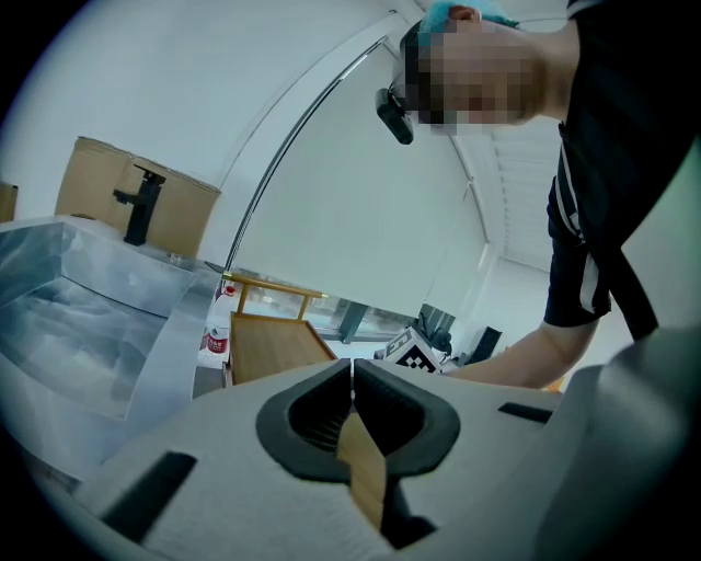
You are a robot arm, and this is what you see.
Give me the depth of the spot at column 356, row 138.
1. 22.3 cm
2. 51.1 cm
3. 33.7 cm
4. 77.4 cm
4.
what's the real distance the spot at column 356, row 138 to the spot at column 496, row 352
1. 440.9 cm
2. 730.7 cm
1.
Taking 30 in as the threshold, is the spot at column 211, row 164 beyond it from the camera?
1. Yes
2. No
2.
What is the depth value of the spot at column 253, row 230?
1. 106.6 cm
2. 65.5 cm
2.
